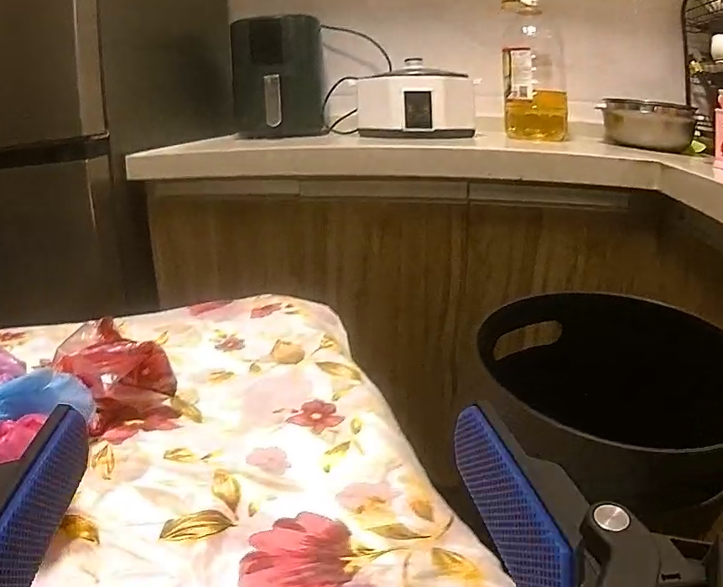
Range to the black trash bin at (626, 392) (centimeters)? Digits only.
42.4
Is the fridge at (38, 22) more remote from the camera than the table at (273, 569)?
Yes
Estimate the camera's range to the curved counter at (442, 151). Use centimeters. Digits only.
83.0
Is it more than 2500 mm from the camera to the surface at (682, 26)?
No
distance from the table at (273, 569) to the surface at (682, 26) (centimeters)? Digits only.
160.0
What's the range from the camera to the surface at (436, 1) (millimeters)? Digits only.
1244
